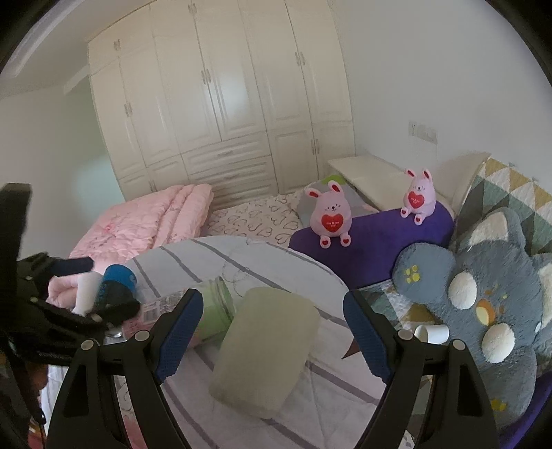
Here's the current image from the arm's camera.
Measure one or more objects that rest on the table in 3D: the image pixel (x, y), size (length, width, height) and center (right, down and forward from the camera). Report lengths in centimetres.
1. beige container: [263, 353]; [10.0, 6.5, 7.0]; [-0.8, 11.2, 15.1] cm

